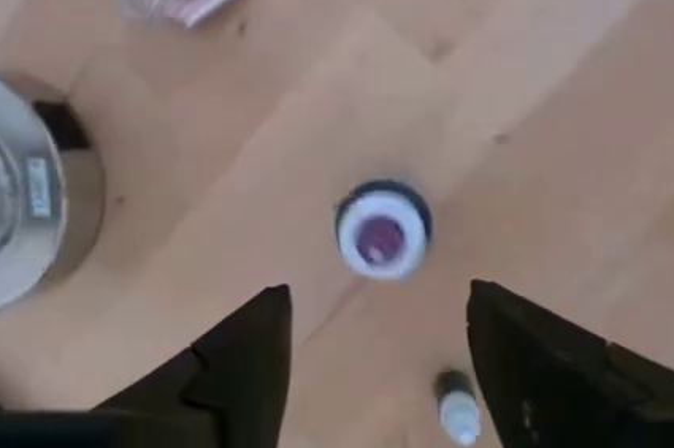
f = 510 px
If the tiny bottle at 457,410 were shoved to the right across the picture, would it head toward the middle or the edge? the edge
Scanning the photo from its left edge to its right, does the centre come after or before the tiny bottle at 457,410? before
